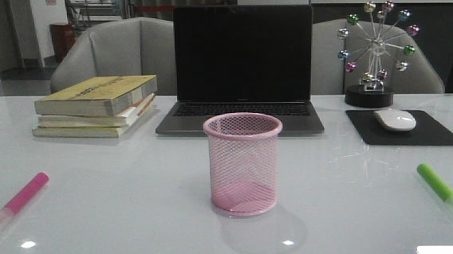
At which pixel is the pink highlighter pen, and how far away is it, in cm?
(41, 179), 51.3 cm
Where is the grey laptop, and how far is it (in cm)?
(247, 57), 86.4 cm
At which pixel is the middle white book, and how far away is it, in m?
(121, 119), 0.697 m
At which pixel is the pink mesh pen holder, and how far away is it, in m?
(243, 144), 0.413 m
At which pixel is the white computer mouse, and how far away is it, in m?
(390, 119), 0.706 m
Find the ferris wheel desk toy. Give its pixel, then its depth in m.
(368, 91), 0.877 m
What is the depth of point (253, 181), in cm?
43.2
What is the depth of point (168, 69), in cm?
122.3
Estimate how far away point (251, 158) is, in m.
0.421
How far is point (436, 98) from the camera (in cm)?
98.3
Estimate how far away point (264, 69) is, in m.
0.869
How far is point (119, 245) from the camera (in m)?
0.404
